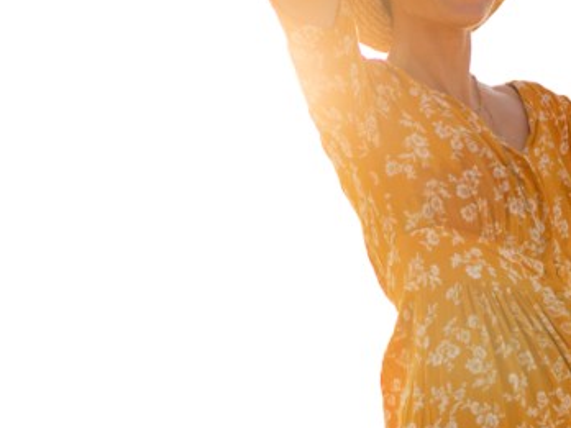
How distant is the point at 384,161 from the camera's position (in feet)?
8.09

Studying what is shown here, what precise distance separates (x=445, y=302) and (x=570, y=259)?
398 mm

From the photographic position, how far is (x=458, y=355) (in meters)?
2.27

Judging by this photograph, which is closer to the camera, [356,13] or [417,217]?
[417,217]

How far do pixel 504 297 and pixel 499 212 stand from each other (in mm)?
203

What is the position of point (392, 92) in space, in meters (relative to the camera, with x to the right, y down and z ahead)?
(0.22, -0.25, 2.54)

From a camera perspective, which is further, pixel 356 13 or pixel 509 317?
pixel 356 13

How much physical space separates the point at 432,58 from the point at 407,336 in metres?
0.64

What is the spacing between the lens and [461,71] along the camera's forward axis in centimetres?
274

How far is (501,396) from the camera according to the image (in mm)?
2228

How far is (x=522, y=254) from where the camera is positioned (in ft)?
8.05

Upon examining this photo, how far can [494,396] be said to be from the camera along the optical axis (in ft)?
7.31

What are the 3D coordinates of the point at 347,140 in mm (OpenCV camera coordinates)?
(122, -145, 2477)

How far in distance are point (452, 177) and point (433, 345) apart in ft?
1.17

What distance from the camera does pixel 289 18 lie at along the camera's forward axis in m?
2.44

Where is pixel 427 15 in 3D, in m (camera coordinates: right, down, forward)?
(0.30, -0.42, 2.68)

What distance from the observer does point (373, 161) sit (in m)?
2.47

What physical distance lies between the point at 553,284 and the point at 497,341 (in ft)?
0.73

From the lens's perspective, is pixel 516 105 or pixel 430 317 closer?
pixel 430 317

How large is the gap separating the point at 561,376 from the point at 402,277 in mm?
379

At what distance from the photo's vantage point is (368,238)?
2.58 meters
